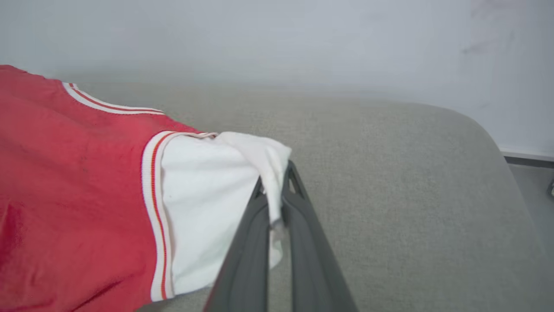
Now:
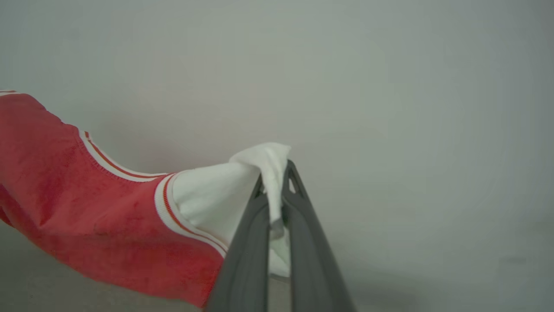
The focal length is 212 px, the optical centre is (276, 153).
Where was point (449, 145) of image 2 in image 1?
out of view
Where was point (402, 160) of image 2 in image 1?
out of view
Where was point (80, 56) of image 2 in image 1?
out of view
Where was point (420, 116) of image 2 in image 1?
out of view
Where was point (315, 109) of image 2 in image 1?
out of view
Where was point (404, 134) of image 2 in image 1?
out of view
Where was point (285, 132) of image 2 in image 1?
out of view
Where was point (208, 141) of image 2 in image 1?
out of view
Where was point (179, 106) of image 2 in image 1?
out of view
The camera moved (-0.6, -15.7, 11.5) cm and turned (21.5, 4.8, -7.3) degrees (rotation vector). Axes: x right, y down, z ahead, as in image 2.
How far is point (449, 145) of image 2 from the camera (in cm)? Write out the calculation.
Same point in image 1: out of view, so can't triangulate
Estimated depth ≈ 27.6 cm
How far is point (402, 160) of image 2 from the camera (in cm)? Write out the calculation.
Same point in image 1: out of view, so can't triangulate
Estimated depth ≈ 29.9 cm
